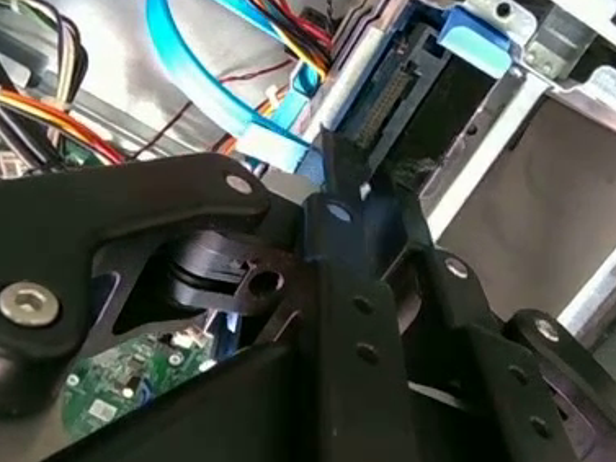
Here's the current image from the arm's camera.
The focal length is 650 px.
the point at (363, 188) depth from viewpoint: 14 centimeters
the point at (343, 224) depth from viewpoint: 12 centimeters
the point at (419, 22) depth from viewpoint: 16 centimeters
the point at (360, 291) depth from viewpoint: 10 centimeters
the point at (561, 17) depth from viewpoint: 15 centimeters
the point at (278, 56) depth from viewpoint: 30 centimeters
